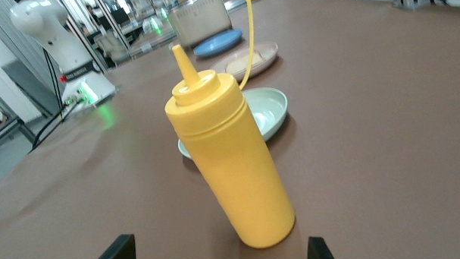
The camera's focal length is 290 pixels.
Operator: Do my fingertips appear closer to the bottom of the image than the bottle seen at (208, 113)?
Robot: yes
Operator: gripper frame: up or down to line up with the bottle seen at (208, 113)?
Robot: up
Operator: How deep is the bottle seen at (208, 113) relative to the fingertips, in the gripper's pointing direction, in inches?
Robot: 2.1 in
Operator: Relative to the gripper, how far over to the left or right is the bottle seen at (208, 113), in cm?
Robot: left by 1.4 cm
